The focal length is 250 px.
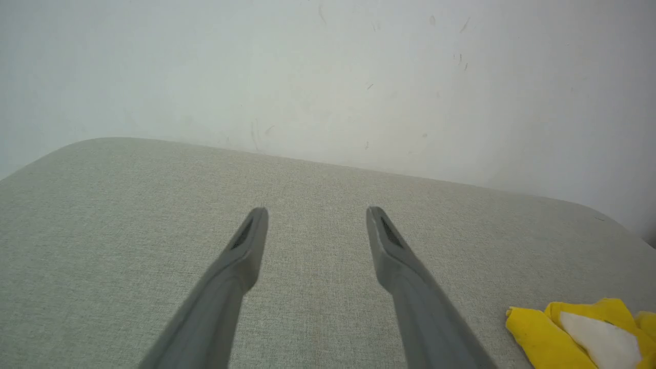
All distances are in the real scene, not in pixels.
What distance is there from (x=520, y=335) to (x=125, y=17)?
0.73m

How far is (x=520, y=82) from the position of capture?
0.52m

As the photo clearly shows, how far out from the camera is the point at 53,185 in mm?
296

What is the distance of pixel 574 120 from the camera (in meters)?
0.57

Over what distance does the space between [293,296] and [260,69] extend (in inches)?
17.62

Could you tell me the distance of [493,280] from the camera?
10.00 inches

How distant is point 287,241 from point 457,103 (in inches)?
19.21

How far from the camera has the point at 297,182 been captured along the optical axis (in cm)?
37.4

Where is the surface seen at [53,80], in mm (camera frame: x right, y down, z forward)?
(-590, -208, 517)

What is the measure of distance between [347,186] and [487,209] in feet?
0.69

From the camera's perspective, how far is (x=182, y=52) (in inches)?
19.37

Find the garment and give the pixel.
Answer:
(589, 328)

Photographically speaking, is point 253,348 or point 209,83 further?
point 209,83

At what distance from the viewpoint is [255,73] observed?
51.3 cm

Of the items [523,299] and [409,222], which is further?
[409,222]

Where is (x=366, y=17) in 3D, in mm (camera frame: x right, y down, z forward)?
(74, -292, 458)

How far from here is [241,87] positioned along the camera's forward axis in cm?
53.0

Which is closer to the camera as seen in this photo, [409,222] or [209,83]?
[409,222]
